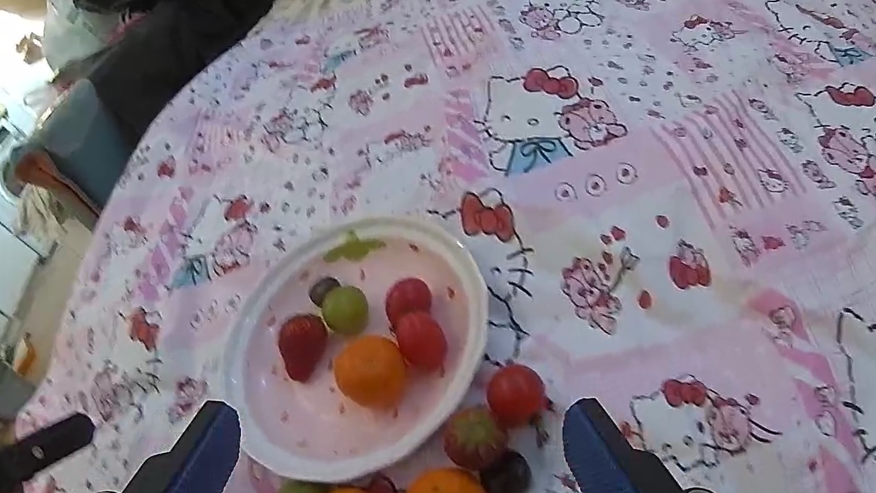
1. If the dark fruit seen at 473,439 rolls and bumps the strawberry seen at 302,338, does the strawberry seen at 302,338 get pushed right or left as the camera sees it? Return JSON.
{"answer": "left"}
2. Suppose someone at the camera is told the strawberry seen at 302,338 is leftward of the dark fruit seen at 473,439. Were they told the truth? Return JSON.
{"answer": "yes"}
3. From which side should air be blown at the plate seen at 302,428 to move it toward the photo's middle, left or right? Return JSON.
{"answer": "left"}
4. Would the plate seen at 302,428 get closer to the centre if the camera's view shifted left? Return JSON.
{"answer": "yes"}
